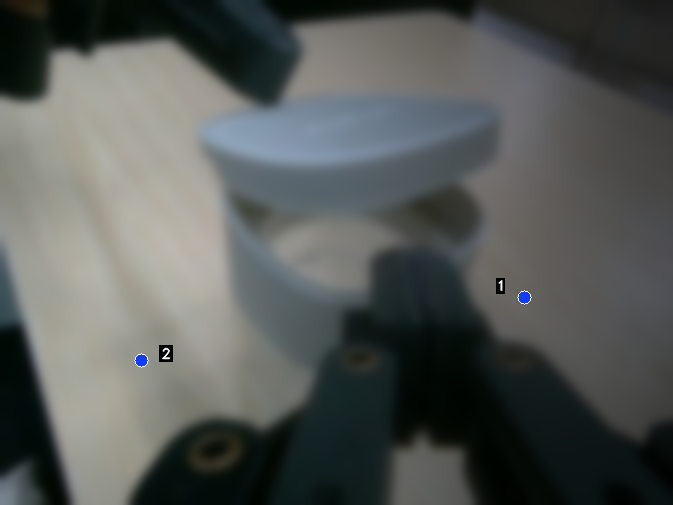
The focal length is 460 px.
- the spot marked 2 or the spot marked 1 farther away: spot marked 1
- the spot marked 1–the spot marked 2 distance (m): 0.21
